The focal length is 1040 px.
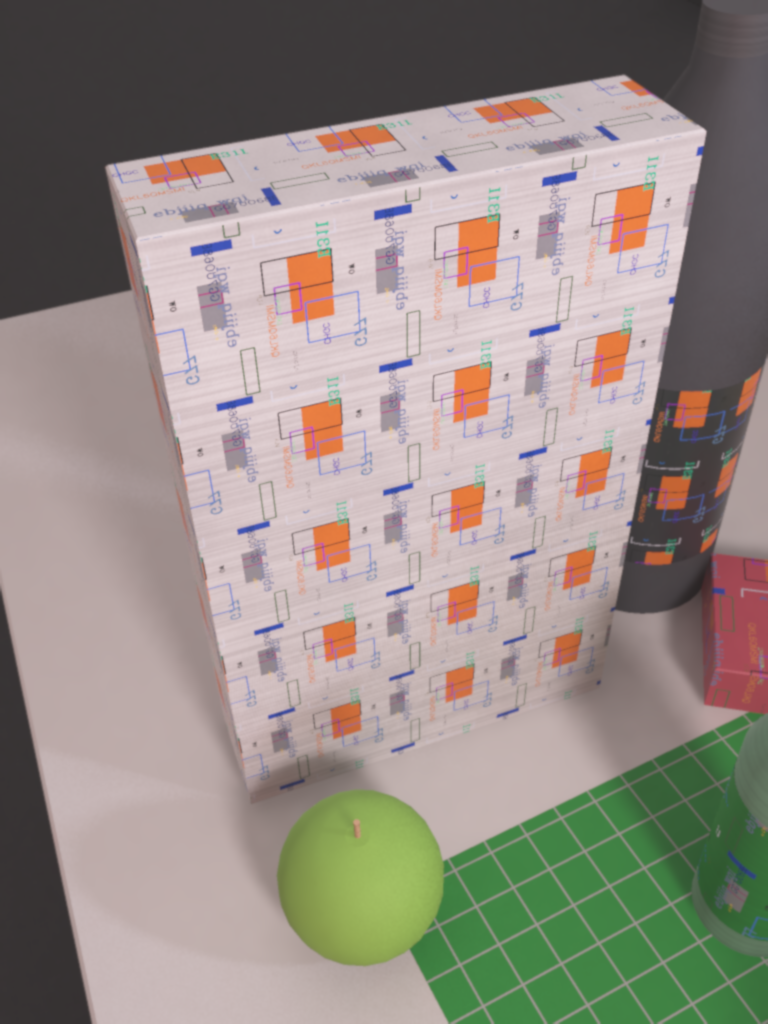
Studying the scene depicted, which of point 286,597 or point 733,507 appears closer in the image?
point 286,597

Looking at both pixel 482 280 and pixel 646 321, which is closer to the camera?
pixel 482 280

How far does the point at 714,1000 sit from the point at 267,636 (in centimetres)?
23.9

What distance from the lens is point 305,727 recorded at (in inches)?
18.87

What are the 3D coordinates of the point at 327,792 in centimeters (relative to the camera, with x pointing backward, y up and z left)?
(-50.8, -13.7, 2.8)

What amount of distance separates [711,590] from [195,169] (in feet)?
1.194

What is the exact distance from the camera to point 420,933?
42.4cm

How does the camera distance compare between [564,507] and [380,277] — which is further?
[564,507]

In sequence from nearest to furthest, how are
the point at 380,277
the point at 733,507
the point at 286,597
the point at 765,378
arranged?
the point at 380,277 → the point at 286,597 → the point at 733,507 → the point at 765,378

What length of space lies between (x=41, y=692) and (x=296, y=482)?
256 mm

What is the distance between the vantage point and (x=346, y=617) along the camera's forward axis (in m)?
0.439

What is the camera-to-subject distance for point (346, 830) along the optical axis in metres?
0.421

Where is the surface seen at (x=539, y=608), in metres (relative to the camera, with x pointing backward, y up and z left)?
(-0.485, -0.045, -0.072)

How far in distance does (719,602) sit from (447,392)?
0.250 m

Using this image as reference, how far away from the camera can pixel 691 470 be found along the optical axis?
51.6 cm

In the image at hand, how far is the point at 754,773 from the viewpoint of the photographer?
383 mm

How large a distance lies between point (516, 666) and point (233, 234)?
27.8cm

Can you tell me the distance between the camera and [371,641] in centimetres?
45.6

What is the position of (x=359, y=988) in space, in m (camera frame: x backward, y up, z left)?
(-0.439, -0.201, 0.010)

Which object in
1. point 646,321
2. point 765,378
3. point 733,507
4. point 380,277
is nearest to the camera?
point 380,277

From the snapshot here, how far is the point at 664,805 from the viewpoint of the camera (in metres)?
0.499

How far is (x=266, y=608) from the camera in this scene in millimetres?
418

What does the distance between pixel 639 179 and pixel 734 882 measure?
276 millimetres
